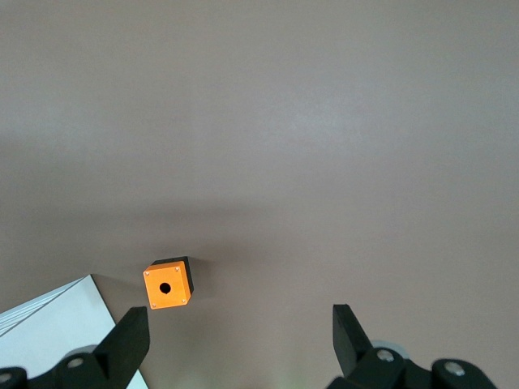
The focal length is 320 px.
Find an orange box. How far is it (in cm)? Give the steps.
Pixel: (168, 279)
Opposite edges: (146, 287), (192, 279)
Apparent size = sqrt((192 - 146)^2 + (287 - 279)^2) = 47 px
Physical size: about 8.8 cm
Depth = focal length * physical size / apparent size = 320 * 8.8 / 47 = 59.9 cm
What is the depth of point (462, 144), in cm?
61.6
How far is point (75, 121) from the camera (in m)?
0.618
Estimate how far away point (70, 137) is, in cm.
62.3
